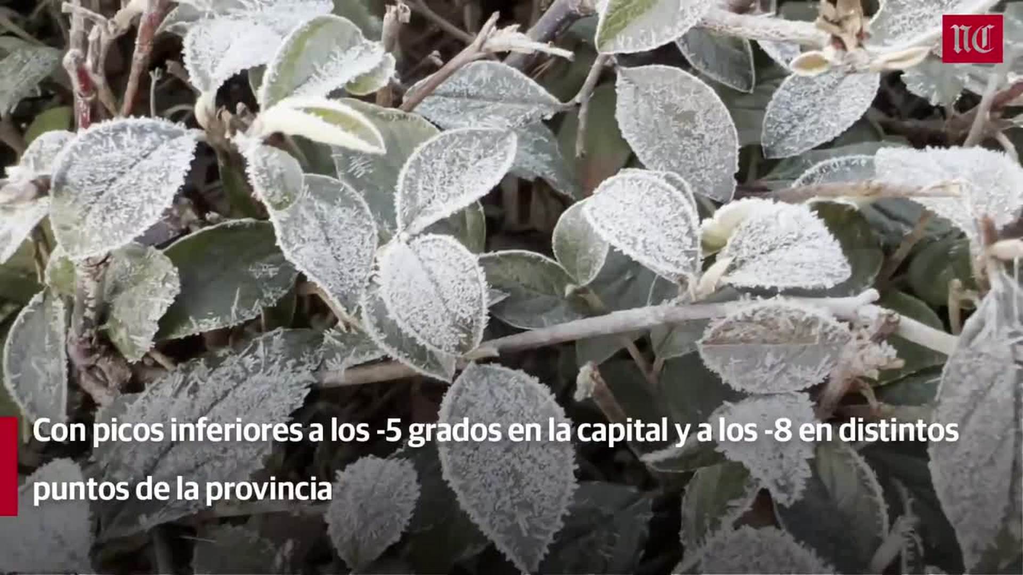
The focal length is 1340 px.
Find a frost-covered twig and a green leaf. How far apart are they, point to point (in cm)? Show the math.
Frost-covered twig: pixel (632, 326), depth: about 23.7 cm
Green leaf: pixel (225, 277), depth: about 24.2 cm
Gap in the image plane: about 7.4 cm
Depth gap = 24.2 - 23.7 = 0.5 cm
Straight-line distance = sqrt(gap in the image plane^2 + depth gap^2) = sqrt(7.4^2 + 0.5^2) = 7.4 cm
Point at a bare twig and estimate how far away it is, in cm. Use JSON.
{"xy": [451, 65], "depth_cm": 25.0}
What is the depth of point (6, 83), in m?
0.271
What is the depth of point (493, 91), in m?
0.265
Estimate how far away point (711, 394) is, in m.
0.258
